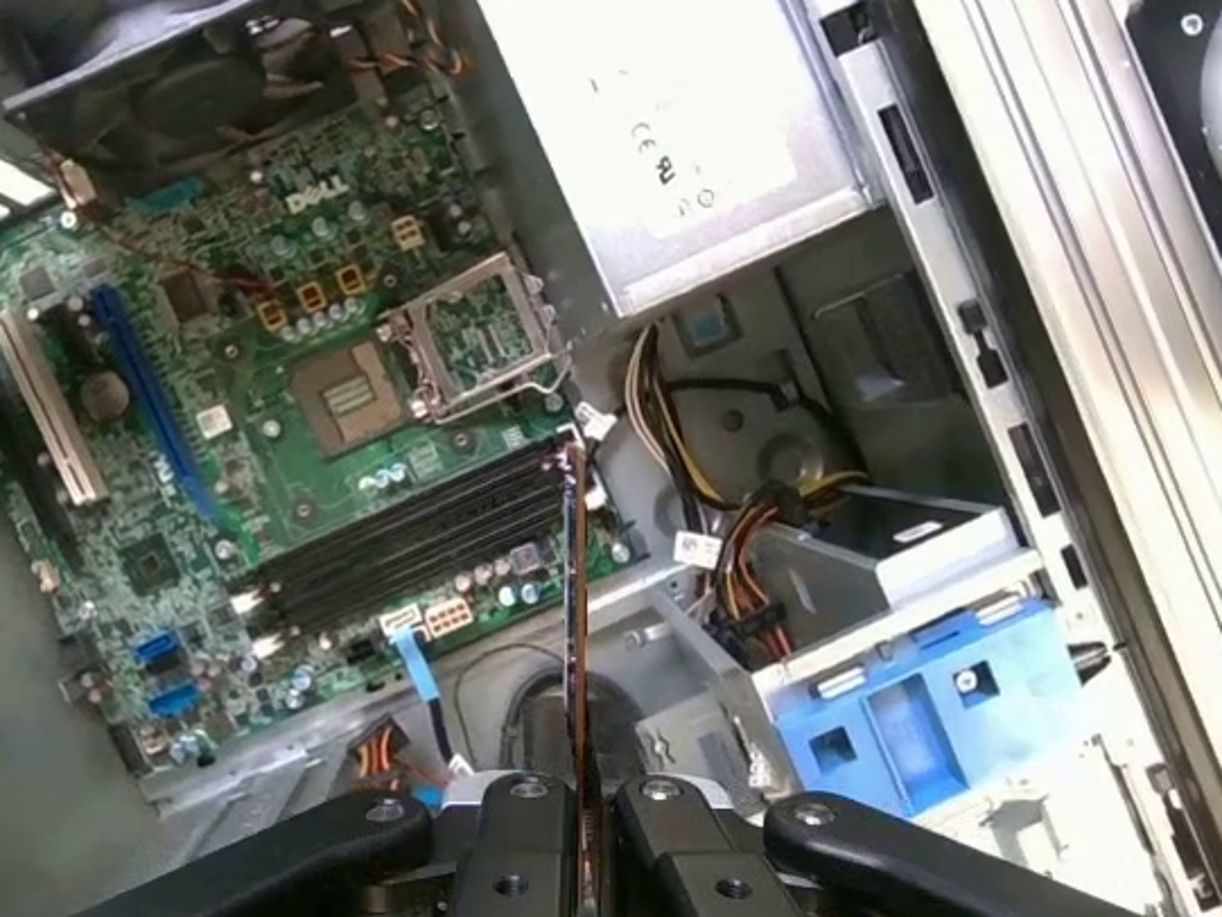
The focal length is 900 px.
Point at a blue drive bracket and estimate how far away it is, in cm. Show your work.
Pixel: (970, 699)
Opposite edges: (800, 776), (1067, 654)
Span in the image = √((1067 − 800)² + (776 − 654)²) = 294 px
Physical span ≈ 8.0 cm
Depth = focal length × physical span ÷ span in the image = 900 × 8.0 ÷ 294 = 24.5 cm
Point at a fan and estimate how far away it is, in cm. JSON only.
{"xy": [172, 55], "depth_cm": 25.2}
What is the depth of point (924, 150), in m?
0.234
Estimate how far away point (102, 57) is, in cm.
24.0
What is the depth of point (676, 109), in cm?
24.2
